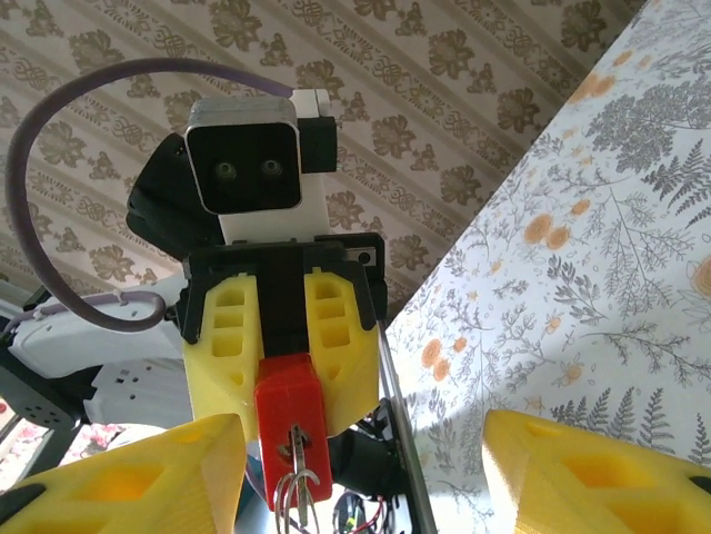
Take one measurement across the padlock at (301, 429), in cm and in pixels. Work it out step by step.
Real size ≈ 2.0 cm
Opposite edges: (258, 435), (326, 427)
Apparent size = sqrt((326 - 258)^2 + (435 - 427)^2) = 68 px
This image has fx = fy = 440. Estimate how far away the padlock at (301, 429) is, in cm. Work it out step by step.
Distance = focal length * real size / apparent size = 440 * 2.0 / 68 = 12.9 cm
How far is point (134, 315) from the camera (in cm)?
34.0
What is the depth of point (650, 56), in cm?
48.5
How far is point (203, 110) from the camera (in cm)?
16.4
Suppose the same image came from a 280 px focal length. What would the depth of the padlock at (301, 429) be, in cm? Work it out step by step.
Distance = focal length * real size / apparent size = 280 * 2.0 / 68 = 8.2 cm
